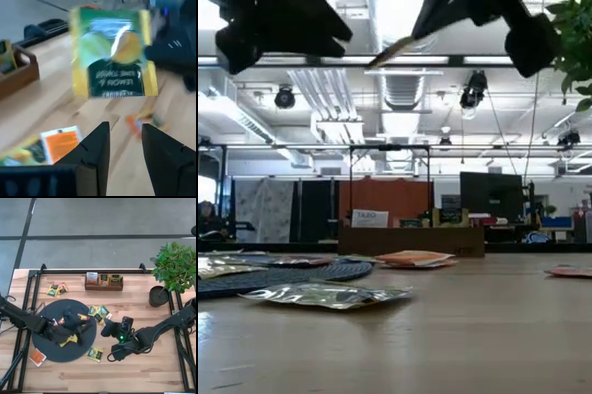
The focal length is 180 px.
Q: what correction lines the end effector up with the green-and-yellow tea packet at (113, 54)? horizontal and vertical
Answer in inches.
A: left: 0.3 in; up: 1.6 in
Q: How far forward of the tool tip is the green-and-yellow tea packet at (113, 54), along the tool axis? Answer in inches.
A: about 1.9 in
